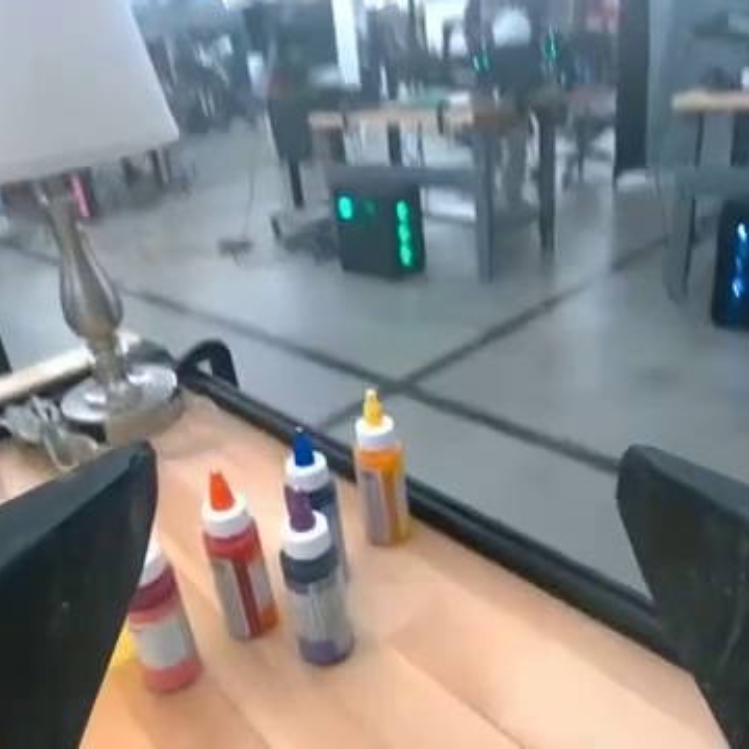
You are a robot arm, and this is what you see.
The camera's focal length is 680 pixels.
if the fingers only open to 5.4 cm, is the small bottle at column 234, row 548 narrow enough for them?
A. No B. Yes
B.
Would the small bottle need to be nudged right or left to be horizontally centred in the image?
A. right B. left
A.
